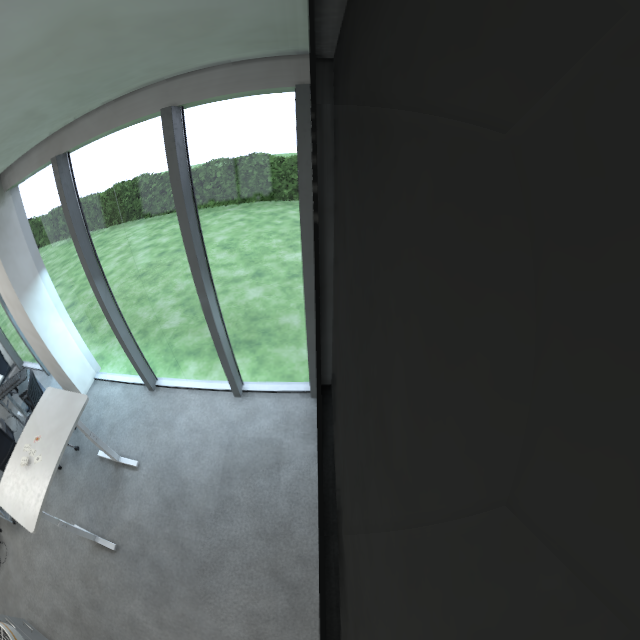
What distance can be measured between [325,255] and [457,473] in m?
1.774

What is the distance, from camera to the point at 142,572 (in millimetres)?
1136

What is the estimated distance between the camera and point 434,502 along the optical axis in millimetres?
194

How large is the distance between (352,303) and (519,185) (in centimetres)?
73.9

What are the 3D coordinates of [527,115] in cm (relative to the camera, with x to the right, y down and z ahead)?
(9.8, -9.7, 7.7)

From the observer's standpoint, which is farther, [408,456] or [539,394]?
[408,456]

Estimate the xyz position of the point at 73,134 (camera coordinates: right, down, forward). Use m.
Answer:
(-1.707, -1.285, 1.024)

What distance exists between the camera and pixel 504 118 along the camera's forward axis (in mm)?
94

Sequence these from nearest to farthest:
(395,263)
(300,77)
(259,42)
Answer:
(395,263), (259,42), (300,77)

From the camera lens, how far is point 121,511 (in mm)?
1509

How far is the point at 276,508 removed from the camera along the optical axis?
1738 mm

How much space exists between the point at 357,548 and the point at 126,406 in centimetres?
287.0

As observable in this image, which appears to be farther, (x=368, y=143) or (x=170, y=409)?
(x=170, y=409)

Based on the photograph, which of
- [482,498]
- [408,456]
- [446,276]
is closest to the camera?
[482,498]

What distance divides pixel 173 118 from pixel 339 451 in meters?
2.161

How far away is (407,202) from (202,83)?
158.0 centimetres

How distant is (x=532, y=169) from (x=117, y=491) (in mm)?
2951

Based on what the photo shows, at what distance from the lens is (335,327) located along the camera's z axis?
181.6 cm

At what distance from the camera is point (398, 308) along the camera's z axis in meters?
0.339

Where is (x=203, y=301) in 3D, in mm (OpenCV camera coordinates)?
(-843, -134, 1863)

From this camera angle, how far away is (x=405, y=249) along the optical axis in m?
0.299

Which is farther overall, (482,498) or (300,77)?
(300,77)

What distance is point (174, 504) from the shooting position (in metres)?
1.670
